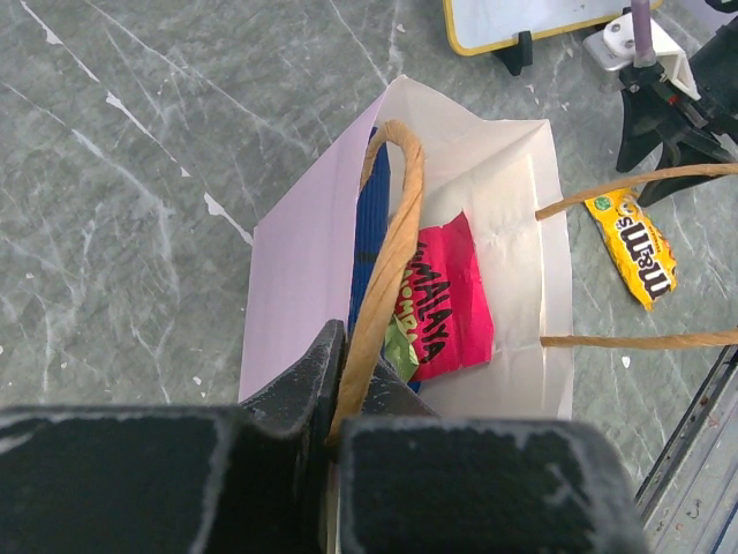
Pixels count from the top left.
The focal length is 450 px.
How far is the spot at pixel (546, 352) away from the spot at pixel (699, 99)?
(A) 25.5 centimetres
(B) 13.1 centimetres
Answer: (A) 25.5 centimetres
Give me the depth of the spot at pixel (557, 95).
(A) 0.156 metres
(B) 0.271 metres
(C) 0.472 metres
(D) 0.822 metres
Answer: (C) 0.472 metres
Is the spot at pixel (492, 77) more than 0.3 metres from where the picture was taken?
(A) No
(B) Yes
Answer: (B) Yes
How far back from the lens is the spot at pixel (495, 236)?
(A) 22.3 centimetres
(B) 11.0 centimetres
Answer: (A) 22.3 centimetres
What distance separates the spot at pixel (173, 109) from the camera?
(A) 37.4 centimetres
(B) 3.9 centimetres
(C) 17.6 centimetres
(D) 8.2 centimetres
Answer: (A) 37.4 centimetres
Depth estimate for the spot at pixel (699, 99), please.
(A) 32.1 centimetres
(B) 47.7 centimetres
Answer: (A) 32.1 centimetres
